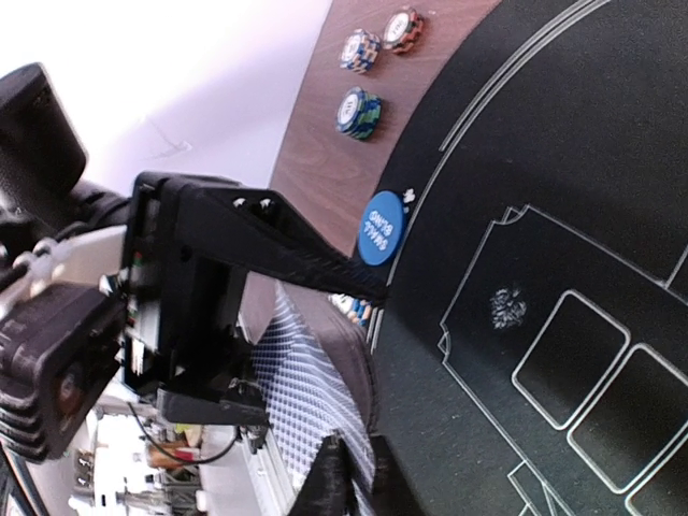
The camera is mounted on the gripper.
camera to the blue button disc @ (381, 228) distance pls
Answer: 23.4 centimeters
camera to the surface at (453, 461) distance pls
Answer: 15.4 centimeters
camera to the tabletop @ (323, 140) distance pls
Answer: 36.1 centimeters
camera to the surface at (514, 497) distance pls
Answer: 12.0 centimeters
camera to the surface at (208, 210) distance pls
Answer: 11.7 centimeters
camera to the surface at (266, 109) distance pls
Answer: 51.7 centimeters
